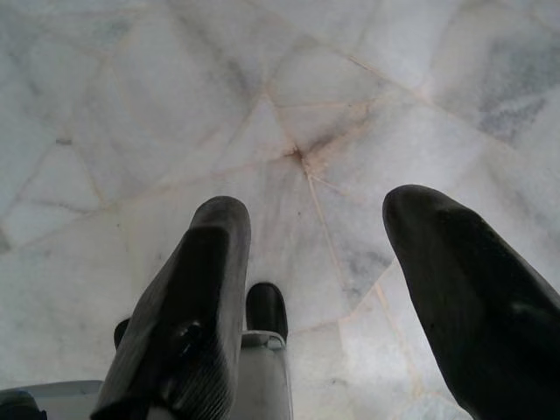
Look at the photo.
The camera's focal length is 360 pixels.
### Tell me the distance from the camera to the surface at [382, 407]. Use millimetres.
625

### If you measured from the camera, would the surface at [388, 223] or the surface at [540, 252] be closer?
surface at [388, 223]

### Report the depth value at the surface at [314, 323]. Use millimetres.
643

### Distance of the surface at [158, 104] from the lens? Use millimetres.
700

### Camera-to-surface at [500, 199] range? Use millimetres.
663

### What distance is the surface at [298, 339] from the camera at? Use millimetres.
641

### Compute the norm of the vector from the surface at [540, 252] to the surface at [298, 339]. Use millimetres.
472

